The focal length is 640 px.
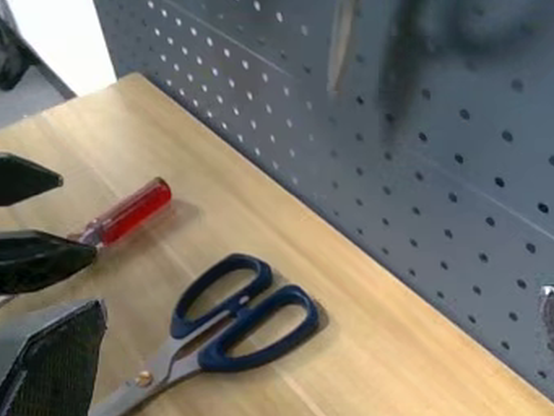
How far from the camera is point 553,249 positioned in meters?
0.305

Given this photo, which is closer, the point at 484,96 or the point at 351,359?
the point at 484,96

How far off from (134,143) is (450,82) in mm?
316

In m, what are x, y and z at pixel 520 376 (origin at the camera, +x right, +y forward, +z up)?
(0.138, 0.357, -0.095)

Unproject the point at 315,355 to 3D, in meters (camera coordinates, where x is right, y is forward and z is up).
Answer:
(0.023, 0.364, -0.084)

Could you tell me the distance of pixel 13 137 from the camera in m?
0.584

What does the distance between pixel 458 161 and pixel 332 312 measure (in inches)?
4.65

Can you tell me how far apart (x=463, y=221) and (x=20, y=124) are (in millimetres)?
426

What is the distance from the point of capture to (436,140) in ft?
1.105

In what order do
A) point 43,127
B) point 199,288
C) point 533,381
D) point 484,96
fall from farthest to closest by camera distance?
point 43,127
point 199,288
point 533,381
point 484,96

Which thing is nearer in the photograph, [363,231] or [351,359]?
[351,359]

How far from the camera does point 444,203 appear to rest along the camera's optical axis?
0.360 meters

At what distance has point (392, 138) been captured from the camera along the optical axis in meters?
0.371

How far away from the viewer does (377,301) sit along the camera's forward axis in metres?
0.386

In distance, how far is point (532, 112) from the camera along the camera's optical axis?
275 mm

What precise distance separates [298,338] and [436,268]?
0.097 metres

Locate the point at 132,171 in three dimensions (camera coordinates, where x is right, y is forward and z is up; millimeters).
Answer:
(-116, 518, 29)

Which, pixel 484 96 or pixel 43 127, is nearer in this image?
pixel 484 96

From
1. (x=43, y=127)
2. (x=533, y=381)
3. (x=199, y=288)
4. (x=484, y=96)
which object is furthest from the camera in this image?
(x=43, y=127)

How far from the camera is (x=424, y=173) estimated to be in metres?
0.360

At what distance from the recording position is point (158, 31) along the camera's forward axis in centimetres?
59.5

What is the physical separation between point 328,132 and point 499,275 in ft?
0.476

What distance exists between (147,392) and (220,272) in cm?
9.8
